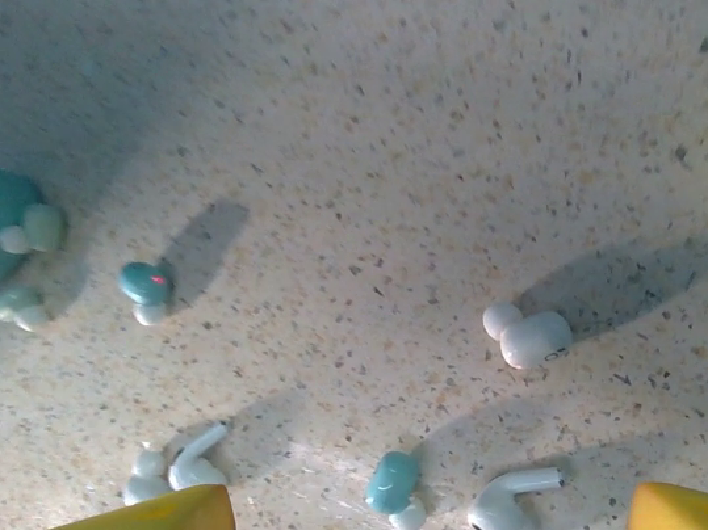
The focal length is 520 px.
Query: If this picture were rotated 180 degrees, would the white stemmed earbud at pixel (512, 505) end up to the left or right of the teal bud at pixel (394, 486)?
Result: left
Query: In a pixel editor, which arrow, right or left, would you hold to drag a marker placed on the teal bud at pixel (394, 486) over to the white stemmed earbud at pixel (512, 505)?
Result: right
